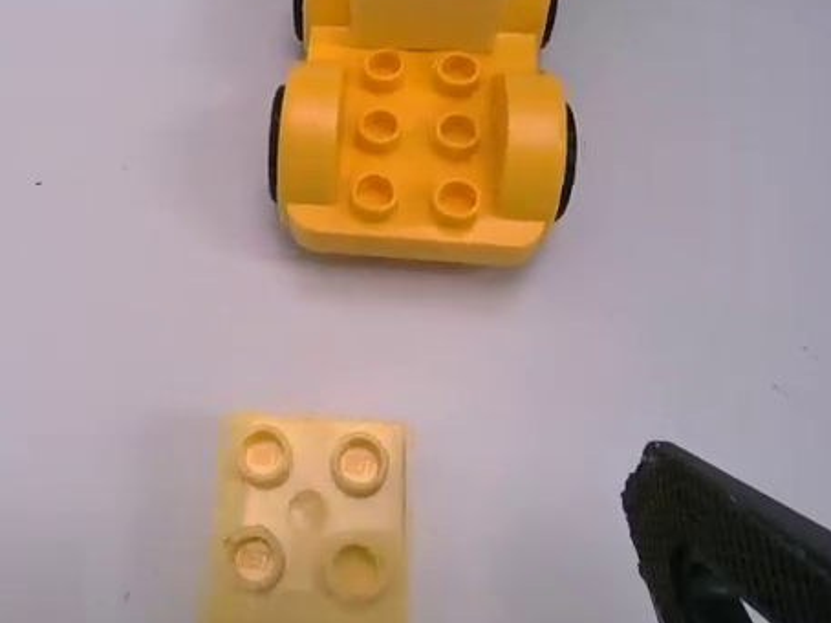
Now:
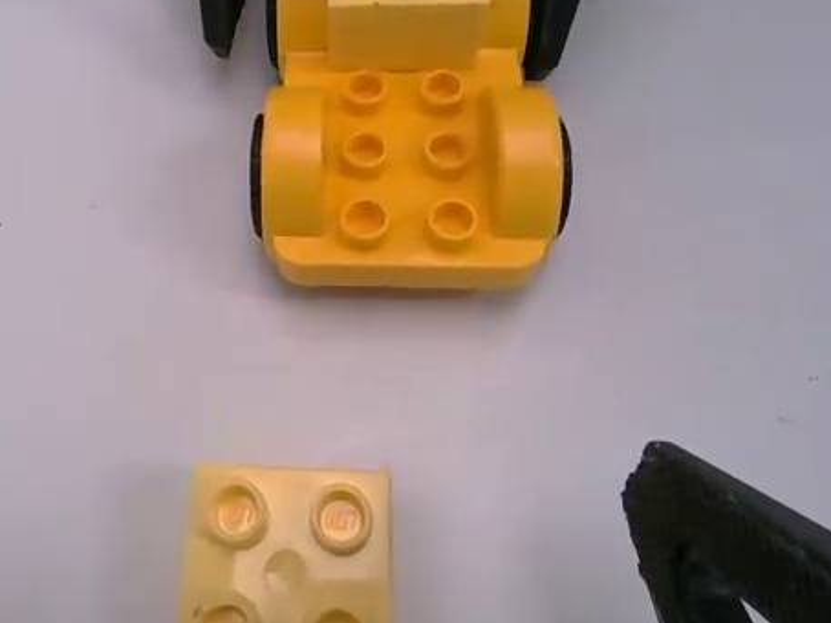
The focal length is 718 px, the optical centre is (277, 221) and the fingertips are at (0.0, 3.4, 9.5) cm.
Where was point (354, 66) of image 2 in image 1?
[374, 44]
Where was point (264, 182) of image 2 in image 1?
[281, 151]
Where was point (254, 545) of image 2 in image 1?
[279, 484]
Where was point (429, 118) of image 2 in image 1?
[442, 98]
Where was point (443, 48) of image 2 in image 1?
[461, 31]
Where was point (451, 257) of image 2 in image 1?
[455, 234]
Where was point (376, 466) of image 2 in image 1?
[393, 418]
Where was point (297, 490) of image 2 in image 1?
[319, 436]
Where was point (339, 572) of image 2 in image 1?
[357, 511]
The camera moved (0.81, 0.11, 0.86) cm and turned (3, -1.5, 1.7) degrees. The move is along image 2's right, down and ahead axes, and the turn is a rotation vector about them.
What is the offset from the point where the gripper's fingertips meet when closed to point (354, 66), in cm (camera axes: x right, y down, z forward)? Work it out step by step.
Match in image 1: (374, 44)
Lens distortion: small
Corrected for the turn = (374, 44) rotated by (-3, 1.5, -1.7) degrees = (387, 80)
Disparity in x = 387 − 354 = 33 px
Pixels from centre = 387 − 277 = 110 px
Depth = (focal length × move right − pixels from centre × move ahead) / disparity = (718 × 0.81 − 110 × 0.86) / 33 = (581.58 − 94.6) / 33 = 486.98 / 33 = 14.8 cm
Right of the camera = (x − centre x) × depth / focal length = (354 − 277) × 14.8 / 718 = 1.6 cm
Down from the camera = (y − centre y) × depth / focal length = (66 − 221) × 14.8 / 718 = -3.2 cm
From the fingertips = (right, down, depth) − fingertips = (1.6, -3.2, 14.8) − (0.0, 3.4, 9.5) = (1.6, -6.6, 5.3) cm
Between the fingers? no
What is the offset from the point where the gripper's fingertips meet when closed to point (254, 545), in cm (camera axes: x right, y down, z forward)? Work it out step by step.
Match in image 1: (279, 484)
Lens distortion: small
Corrected for the turn = (279, 484) rotated by (-3, 1.5, -1.7) degrees = (307, 527)
Disparity in x = 307 − 254 = 53 px
Pixels from centre = 307 − 277 = 30 px
Depth = (focal length × move right − pixels from centre × move ahead) / disparity = (718 × 0.81 − 30 × 0.86) / 53 = (581.58 − 25.8) / 53 = 555.78 / 53 = 10.5 cm
Right of the camera = (x − centre x) × depth / focal length = (254 − 277) × 10.5 / 718 = -0.3 cm
Down from the camera = (y − centre y) × depth / focal length = (545 − 221) × 10.5 / 718 = 4.7 cm
From the fingertips = (right, down, depth) − fingertips = (-0.3, 4.7, 10.5) − (0.0, 3.4, 9.5) = (-0.3, 1.3, 1.0) cm
Between the fingers? maybe
